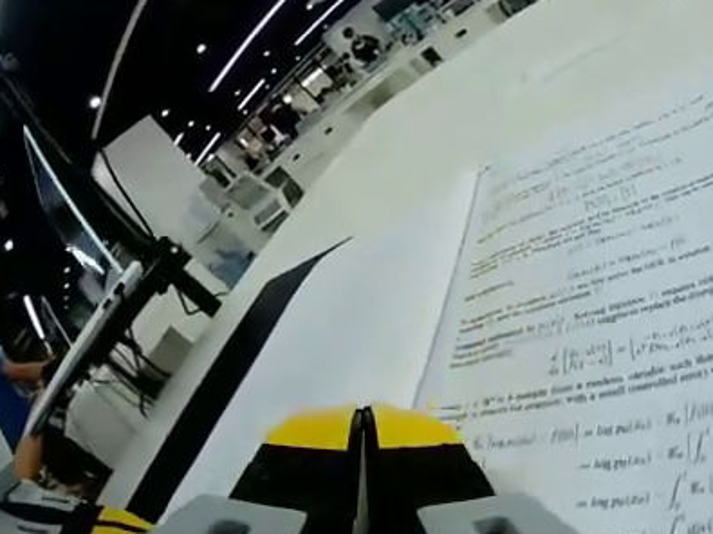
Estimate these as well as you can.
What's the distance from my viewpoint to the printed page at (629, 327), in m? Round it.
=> 0.09 m.
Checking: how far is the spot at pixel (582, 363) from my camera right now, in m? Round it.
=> 0.09 m.
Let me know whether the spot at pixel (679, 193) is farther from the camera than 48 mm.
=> Yes.
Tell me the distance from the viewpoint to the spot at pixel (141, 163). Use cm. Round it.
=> 403 cm.
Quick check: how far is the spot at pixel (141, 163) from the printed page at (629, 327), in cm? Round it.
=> 495 cm.
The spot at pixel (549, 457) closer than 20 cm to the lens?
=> Yes.
